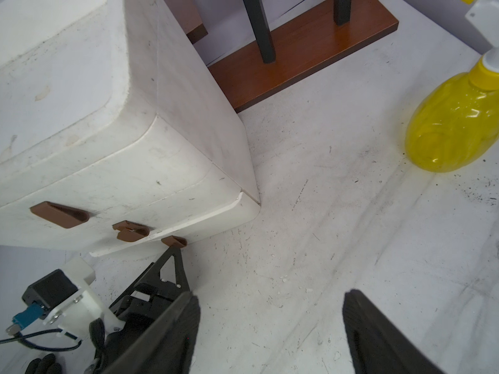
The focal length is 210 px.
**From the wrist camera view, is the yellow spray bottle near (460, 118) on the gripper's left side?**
nope

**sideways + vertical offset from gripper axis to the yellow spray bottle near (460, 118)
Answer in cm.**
It's 20.1 cm to the right and 4.6 cm up in the gripper's frame.

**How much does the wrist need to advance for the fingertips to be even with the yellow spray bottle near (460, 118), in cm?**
Still 16.4 cm.

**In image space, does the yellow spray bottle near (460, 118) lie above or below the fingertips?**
The yellow spray bottle near (460, 118) appears above the fingertips in the image.

